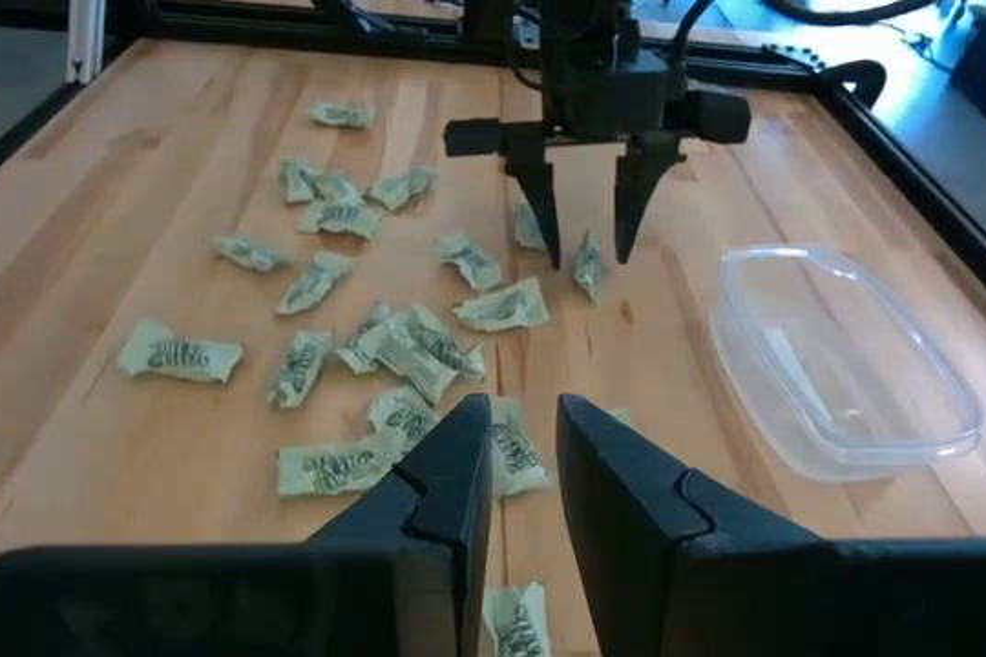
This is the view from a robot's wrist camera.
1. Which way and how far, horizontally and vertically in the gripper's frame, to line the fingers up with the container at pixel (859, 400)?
20.7 cm right, 10.3 cm down
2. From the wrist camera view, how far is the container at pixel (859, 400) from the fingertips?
31.0 cm
